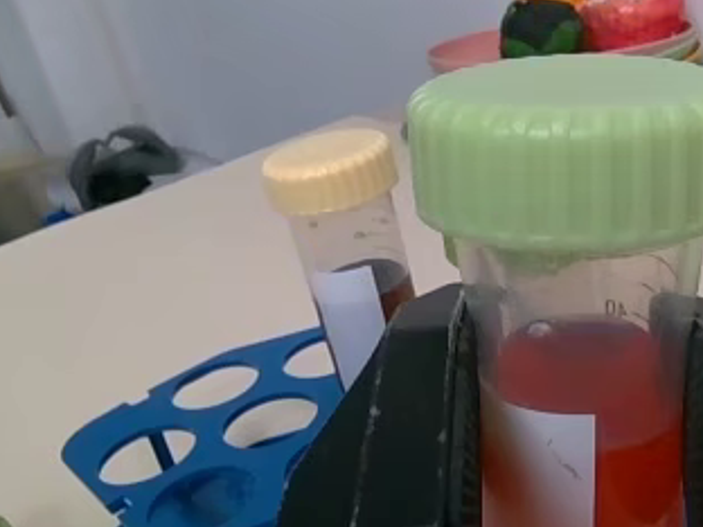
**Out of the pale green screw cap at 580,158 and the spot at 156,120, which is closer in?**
The pale green screw cap at 580,158, by the look of it.

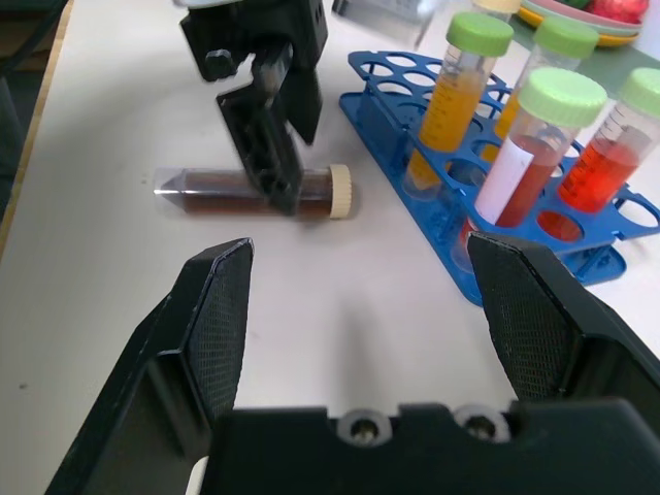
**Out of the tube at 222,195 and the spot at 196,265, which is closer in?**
The spot at 196,265, by the look of it.

